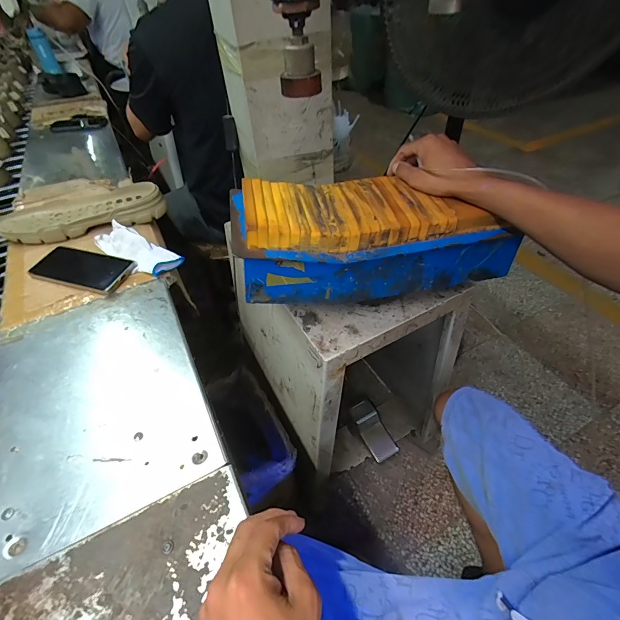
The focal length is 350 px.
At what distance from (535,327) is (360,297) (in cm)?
109.6

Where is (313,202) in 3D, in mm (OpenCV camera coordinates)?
(5, -150, 492)

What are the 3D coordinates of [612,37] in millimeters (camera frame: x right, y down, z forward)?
(450, -405, 521)

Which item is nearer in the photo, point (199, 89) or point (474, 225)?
point (474, 225)

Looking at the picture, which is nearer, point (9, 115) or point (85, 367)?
point (85, 367)

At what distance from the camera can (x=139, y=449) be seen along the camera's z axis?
381mm

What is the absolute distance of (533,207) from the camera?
39.7 cm

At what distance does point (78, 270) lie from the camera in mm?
574

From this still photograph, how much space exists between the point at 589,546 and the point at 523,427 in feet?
0.574

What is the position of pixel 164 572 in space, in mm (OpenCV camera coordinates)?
(-125, 225, 301)

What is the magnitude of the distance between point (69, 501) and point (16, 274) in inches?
17.26

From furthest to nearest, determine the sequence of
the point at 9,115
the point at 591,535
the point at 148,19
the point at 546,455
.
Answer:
the point at 9,115
the point at 148,19
the point at 546,455
the point at 591,535

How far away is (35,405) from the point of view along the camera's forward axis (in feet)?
1.380

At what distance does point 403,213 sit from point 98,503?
0.476m

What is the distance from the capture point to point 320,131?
660 millimetres

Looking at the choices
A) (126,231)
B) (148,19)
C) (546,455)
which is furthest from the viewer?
(148,19)

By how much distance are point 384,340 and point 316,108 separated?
0.431 metres

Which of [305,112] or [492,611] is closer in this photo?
[492,611]

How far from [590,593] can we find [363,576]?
247 mm

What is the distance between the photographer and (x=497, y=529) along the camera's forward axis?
52.1 centimetres

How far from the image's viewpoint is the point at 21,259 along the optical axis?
0.624 meters

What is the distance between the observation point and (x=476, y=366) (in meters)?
1.232

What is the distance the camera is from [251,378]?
0.858 metres
